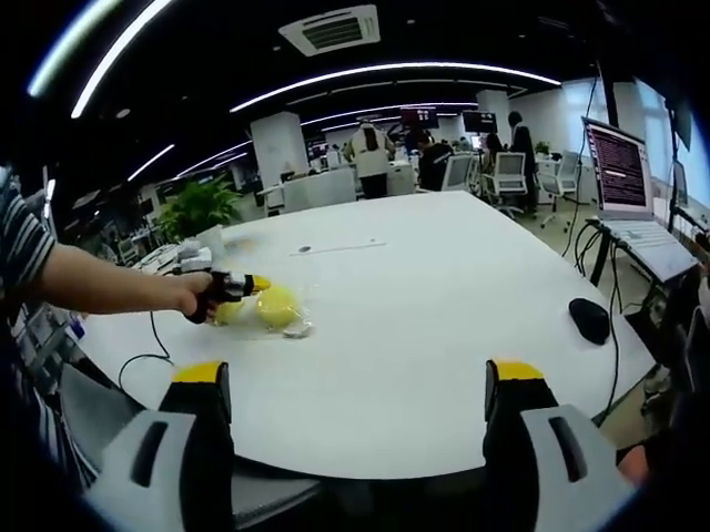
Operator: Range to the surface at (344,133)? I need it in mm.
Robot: 4867 millimeters
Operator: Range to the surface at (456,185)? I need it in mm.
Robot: 1874 millimeters
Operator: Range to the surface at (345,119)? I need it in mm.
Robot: 4743 millimeters
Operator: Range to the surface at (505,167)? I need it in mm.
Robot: 2083 millimeters
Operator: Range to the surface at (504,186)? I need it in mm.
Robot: 2182 millimeters
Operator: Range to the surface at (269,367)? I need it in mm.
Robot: 309 millimeters
